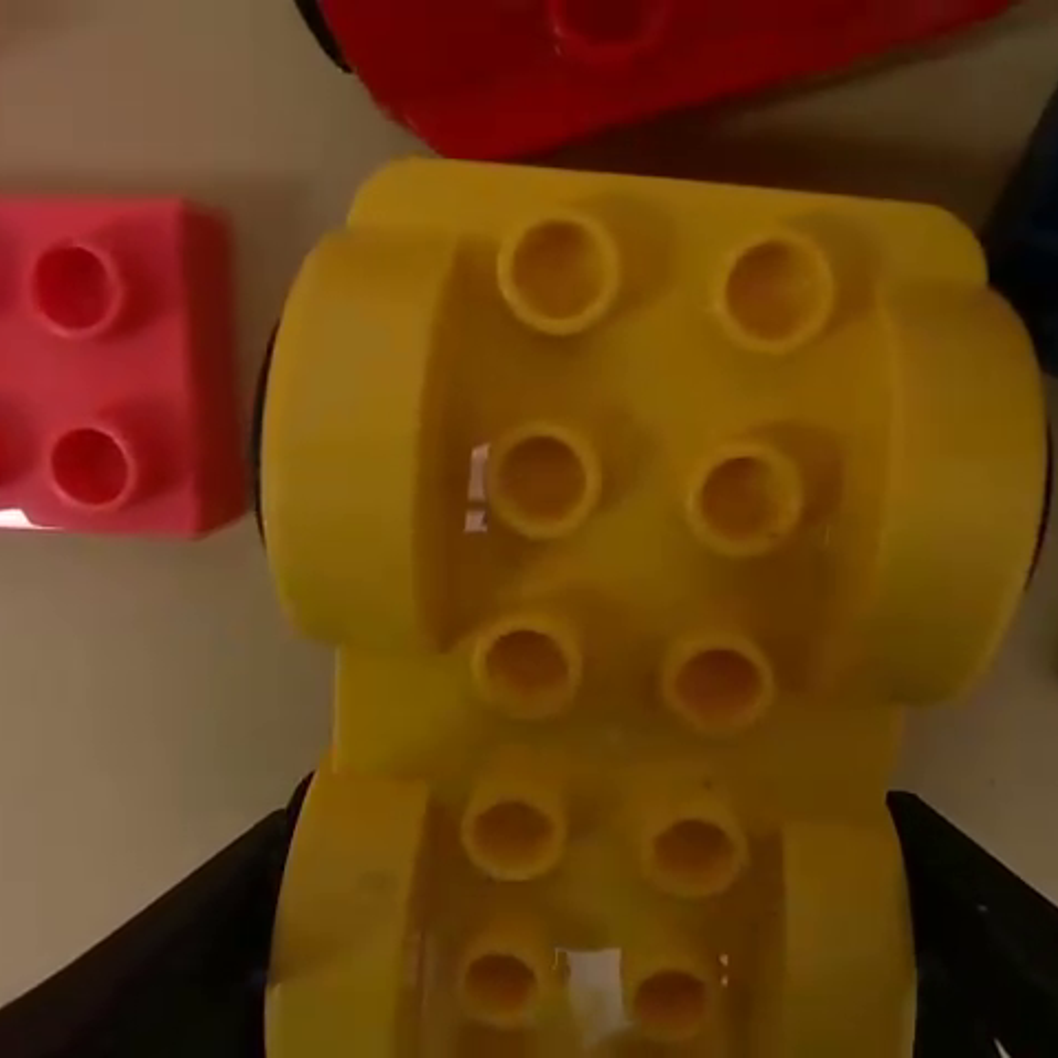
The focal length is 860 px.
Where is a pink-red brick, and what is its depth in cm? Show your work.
Pixel: (49, 364)
Edges: (51, 197), (51, 530)
Span in pixels = 530 - 197 = 333 px
Real span ≈ 3.1 cm
Distance = focal length * real span / span in pixels = 860 * 3.1 / 333 = 8.0 cm
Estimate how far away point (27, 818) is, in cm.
10.6
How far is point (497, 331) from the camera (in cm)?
6.4
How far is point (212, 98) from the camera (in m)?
0.086
